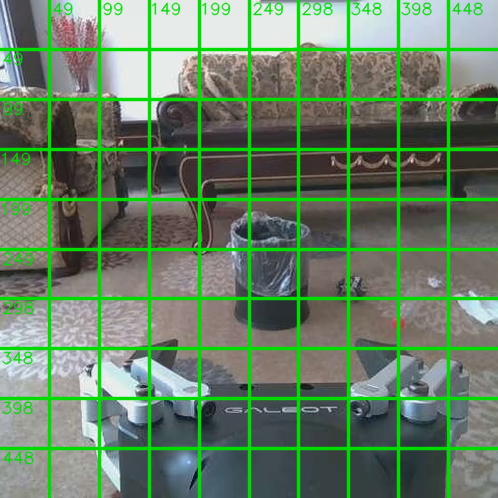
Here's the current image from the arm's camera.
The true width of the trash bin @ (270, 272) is 0.21 m.
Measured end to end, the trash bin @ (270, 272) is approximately 0.34 m.
